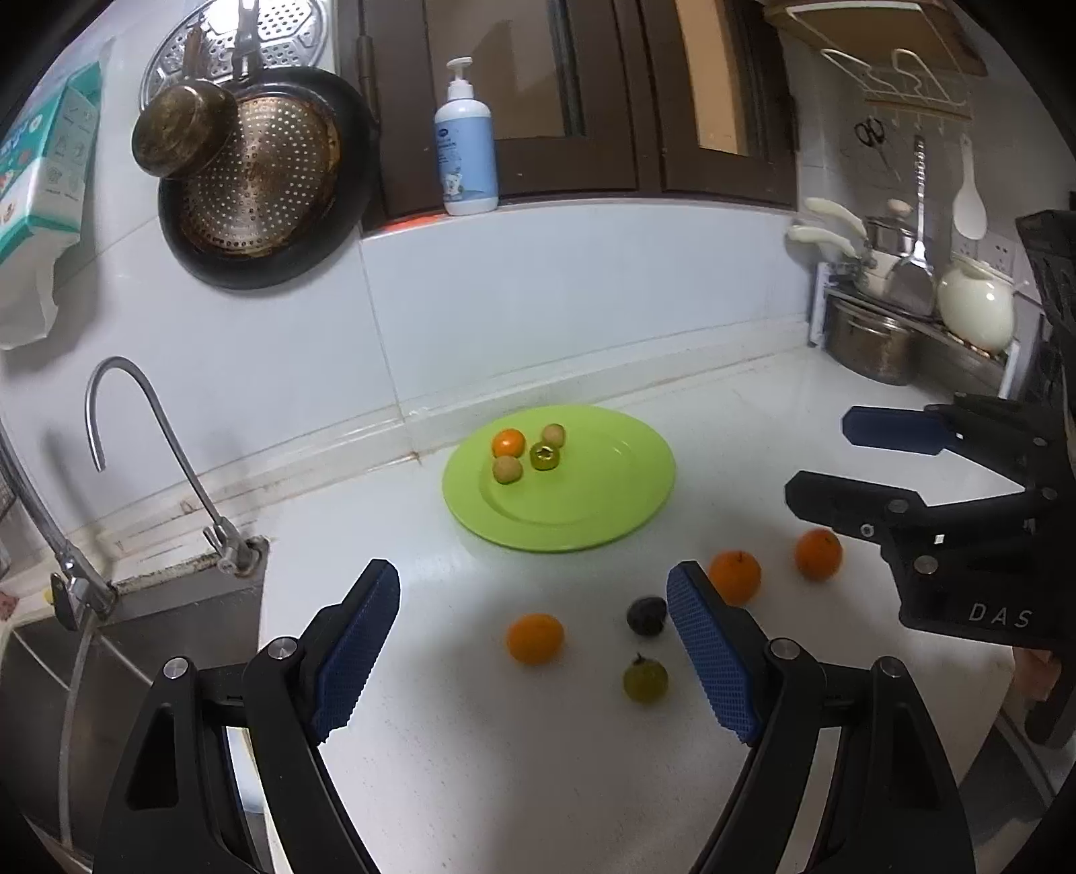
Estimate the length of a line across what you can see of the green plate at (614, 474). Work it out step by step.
True size ≈ 21.6 cm
Edge pixels: (442, 478), (674, 478)
Size in pixels = 674 − 442 = 232 px
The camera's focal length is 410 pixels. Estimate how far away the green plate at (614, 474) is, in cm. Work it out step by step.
Distance from the camera = focal length × true size / size in pixels = 410 × 21.6 / 232 = 38.2 cm
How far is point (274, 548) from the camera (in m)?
0.36
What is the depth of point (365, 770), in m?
0.18
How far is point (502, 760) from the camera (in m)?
0.19
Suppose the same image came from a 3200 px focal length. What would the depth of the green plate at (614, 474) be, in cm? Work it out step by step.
Distance from the camera = focal length × true size / size in pixels = 3200 × 21.6 / 232 = 297.9 cm
